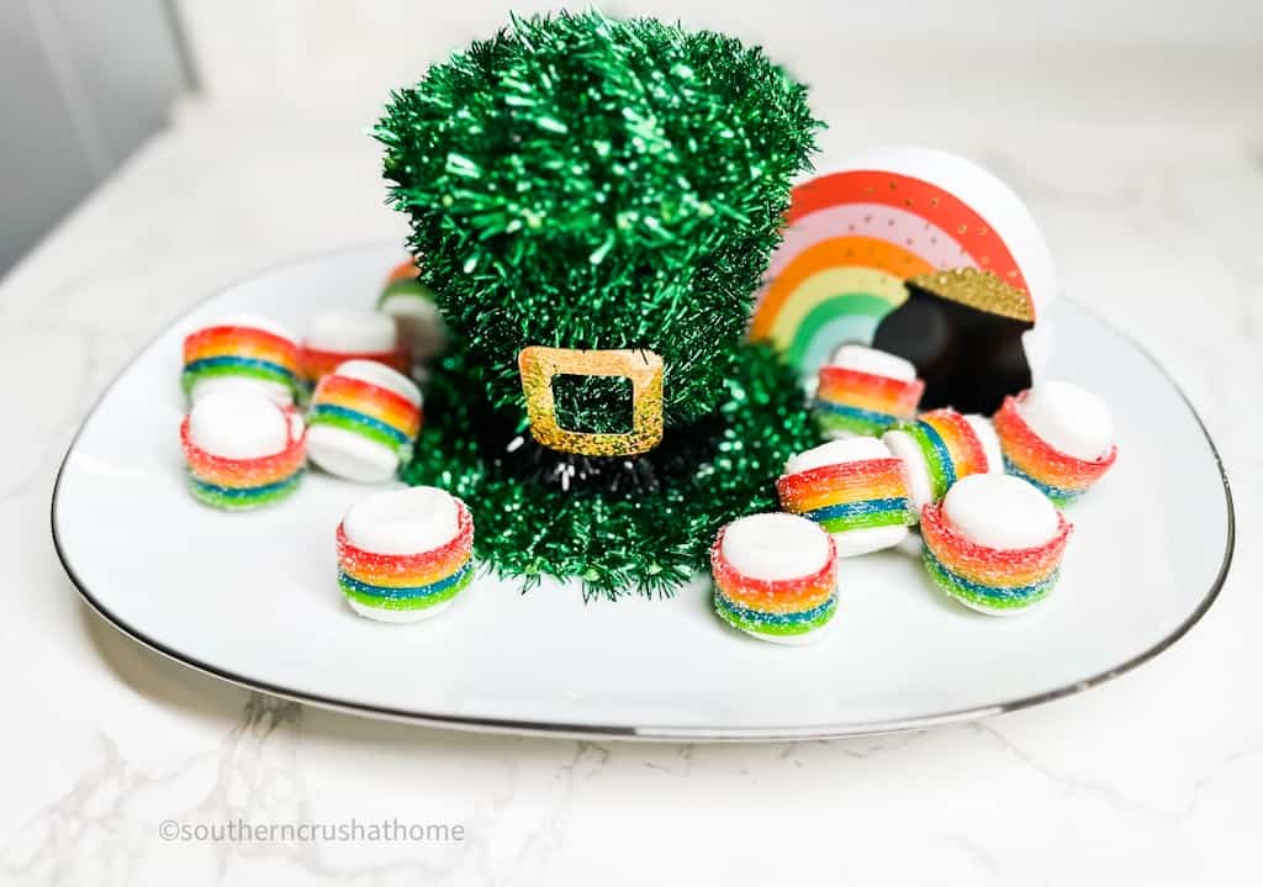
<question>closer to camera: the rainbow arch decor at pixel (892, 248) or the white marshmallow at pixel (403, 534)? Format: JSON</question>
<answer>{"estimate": "white marshmallow"}</answer>
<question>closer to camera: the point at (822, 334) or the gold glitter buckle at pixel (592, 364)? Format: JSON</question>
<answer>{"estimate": "gold glitter buckle at pixel (592, 364)"}</answer>
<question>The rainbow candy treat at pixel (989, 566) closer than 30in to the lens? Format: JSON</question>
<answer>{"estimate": true}</answer>
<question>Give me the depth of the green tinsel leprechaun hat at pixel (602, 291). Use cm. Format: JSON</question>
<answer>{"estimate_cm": 36.0}</answer>
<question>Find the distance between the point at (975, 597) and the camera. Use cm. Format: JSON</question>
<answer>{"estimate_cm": 37.1}</answer>
